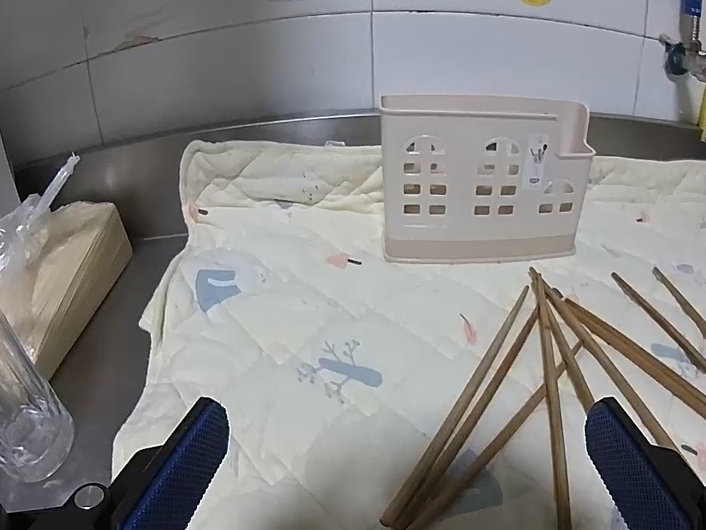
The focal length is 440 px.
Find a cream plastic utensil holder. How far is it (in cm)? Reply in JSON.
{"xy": [484, 177], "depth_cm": 36.1}
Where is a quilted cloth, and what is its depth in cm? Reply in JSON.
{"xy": [333, 356], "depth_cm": 30.9}
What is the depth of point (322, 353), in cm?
31.0
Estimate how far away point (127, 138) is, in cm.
41.5
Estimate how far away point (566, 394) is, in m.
0.28
